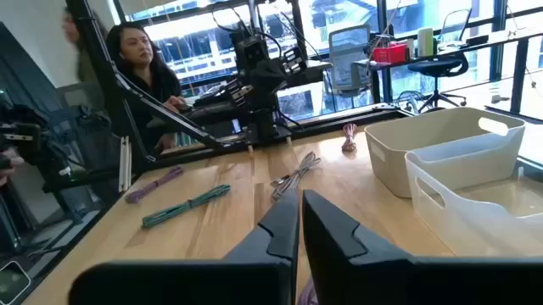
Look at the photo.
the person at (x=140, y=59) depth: 1422 mm.
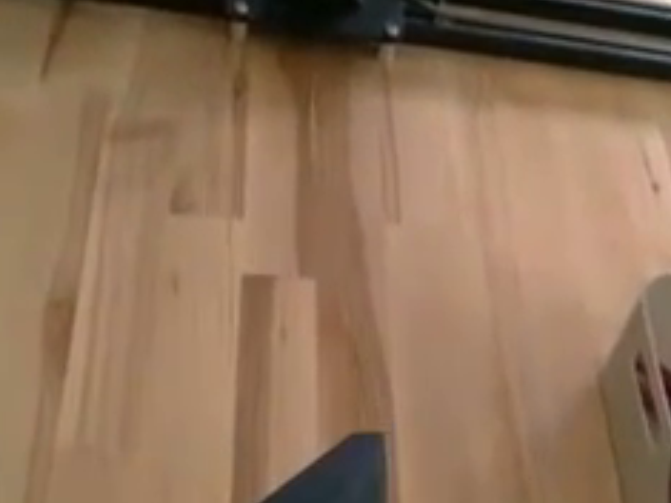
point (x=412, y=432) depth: 515 mm.
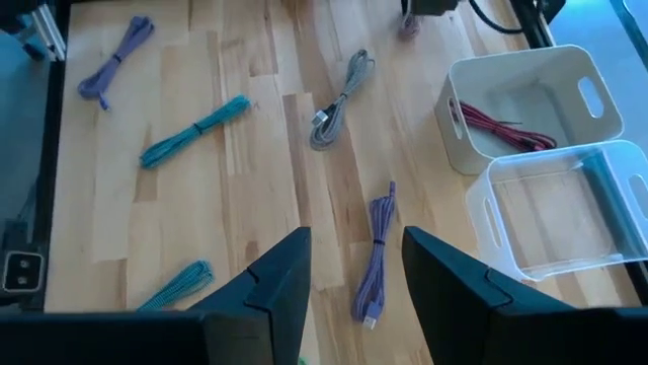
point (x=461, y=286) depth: 67 mm.
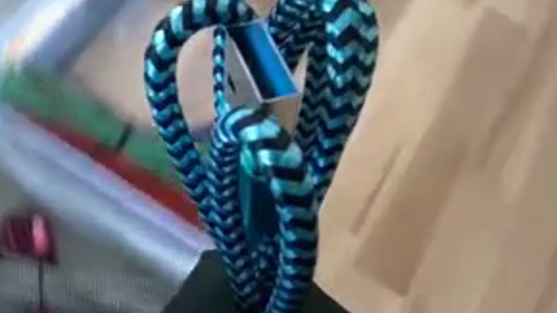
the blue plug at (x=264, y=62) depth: 79 mm.
